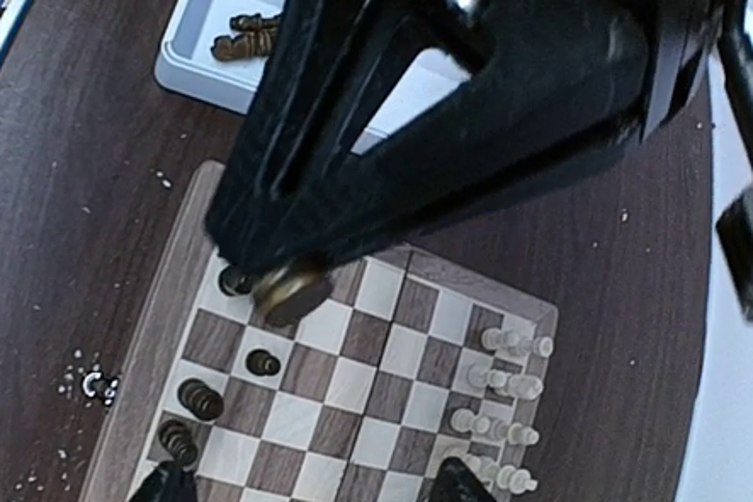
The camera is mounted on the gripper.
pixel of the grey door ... not in this picture
